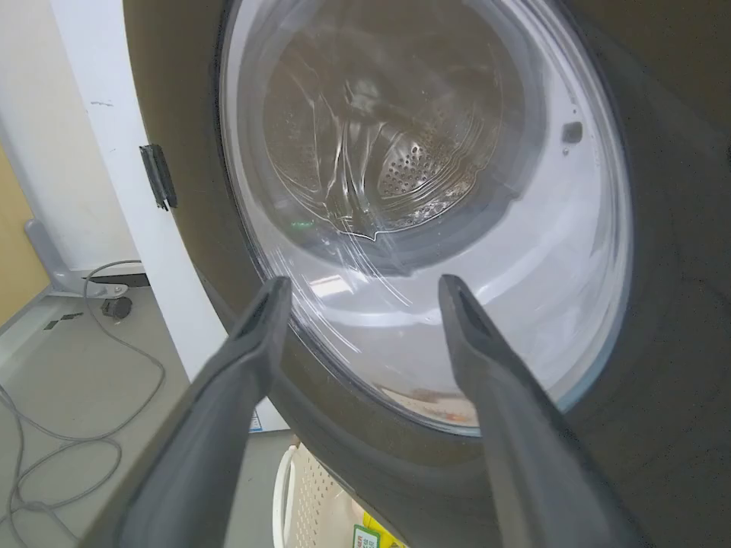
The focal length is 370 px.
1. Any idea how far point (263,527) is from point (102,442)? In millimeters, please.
354
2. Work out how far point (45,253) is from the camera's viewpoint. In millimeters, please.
927
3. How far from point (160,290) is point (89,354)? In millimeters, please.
575
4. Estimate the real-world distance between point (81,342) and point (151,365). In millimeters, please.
239
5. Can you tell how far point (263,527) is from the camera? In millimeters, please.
534
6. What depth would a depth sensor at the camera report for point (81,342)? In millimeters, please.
897
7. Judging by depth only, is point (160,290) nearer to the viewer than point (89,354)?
yes
